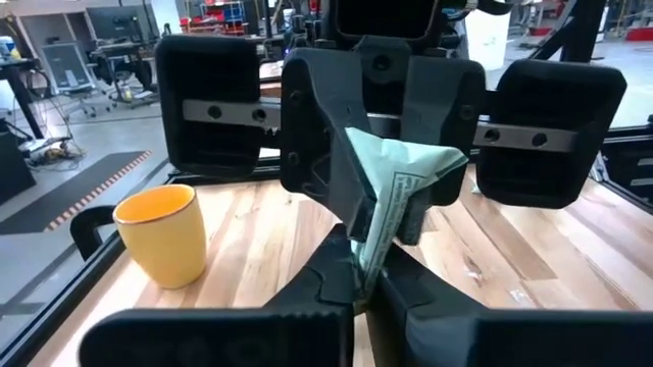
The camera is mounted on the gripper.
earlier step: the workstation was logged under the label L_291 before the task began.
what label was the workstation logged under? L_291
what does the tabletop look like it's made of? it looks like it's made of wood.
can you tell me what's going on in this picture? a black robot gripper is holding a small pale green packet over a wooden table with a yellow-orange mug on it, in a workshop-like room.
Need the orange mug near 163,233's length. Roughly 123 millimeters at its longest.
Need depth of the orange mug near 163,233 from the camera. The orange mug near 163,233 sits about 346 millimeters away.
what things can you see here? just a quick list mug, pale green packet, robot gripper, table, office chair, monitor
